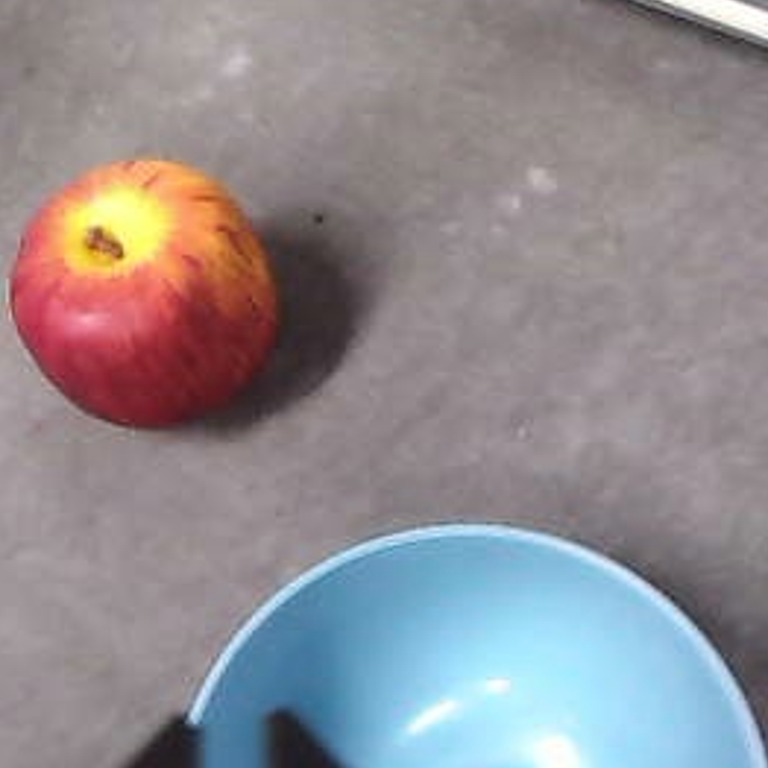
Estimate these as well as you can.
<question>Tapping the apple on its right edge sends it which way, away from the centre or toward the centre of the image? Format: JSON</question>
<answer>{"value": "away from the centre"}</answer>
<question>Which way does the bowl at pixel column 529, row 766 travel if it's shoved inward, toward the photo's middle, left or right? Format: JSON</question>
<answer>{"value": "left"}</answer>
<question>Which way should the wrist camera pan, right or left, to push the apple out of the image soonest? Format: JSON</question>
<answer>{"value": "right"}</answer>
